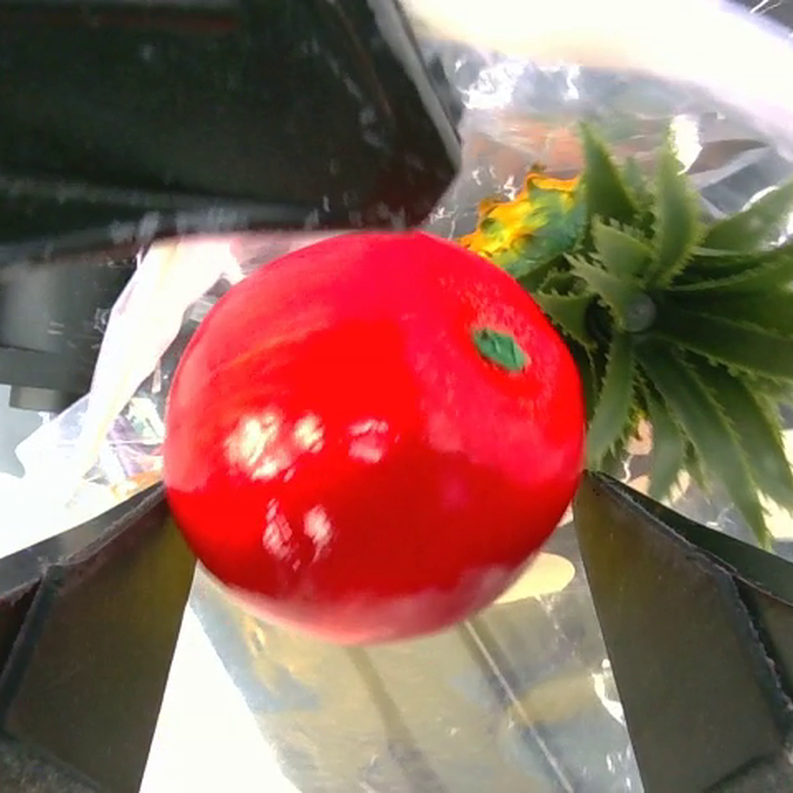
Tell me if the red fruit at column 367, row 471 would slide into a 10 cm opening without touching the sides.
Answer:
Yes
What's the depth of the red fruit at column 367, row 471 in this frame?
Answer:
The depth is 0.094 m.
